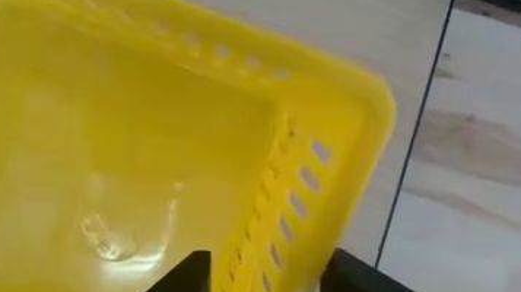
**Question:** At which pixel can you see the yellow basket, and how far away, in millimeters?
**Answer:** 70,202, 193 millimeters

